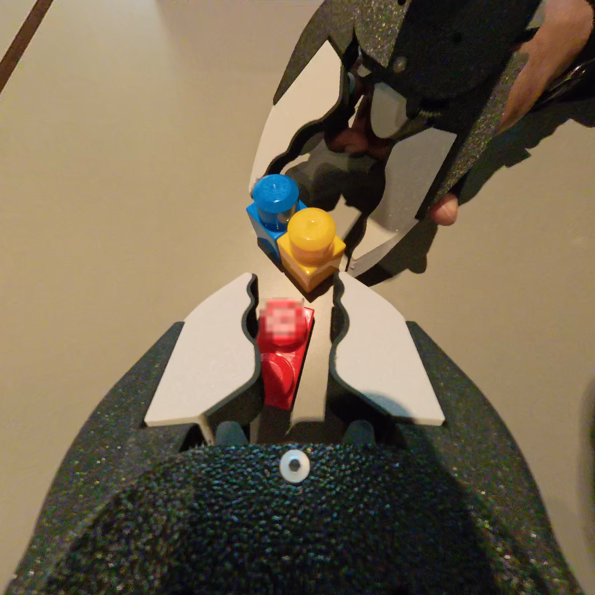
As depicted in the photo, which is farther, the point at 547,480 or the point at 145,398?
the point at 547,480

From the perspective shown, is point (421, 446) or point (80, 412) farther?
point (80, 412)

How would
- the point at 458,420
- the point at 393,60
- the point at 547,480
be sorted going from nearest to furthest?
the point at 458,420 < the point at 393,60 < the point at 547,480

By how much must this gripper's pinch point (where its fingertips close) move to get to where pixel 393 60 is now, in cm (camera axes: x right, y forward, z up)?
(4.5, -2.7, 10.1)

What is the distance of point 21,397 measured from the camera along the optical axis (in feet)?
0.564

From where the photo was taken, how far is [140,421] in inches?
2.41

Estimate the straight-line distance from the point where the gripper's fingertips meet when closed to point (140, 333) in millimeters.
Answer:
125

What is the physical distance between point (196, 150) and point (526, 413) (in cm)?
32.0

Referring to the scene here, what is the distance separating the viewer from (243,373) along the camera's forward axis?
0.074m

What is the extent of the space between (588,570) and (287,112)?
1.001 ft

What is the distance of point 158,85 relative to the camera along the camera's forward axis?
24.6 cm

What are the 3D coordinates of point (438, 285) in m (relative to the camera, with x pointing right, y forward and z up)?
(0.103, 0.183, 0.008)

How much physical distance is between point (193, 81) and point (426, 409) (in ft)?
1.086

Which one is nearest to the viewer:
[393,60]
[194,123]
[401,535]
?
[401,535]

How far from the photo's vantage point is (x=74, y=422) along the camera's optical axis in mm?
166

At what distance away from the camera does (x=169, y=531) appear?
0.137 ft

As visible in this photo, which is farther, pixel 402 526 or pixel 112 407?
pixel 112 407

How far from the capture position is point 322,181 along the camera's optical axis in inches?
8.28

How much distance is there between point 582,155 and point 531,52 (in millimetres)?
142

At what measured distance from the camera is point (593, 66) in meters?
0.164

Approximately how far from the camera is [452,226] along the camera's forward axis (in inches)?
7.67

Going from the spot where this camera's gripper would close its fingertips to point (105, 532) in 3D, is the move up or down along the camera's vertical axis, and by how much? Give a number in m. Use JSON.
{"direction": "down", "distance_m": 0.049}

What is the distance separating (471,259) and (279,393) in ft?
0.556

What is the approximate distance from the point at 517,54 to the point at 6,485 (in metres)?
0.356

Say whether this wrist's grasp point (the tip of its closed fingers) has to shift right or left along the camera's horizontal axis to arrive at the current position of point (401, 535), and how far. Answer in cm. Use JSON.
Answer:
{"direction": "right", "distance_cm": 1.8}

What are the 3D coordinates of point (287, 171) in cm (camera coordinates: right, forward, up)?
(-0.8, 21.5, 10.8)

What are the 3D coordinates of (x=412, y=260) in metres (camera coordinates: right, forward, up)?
(0.087, 0.189, 0.028)
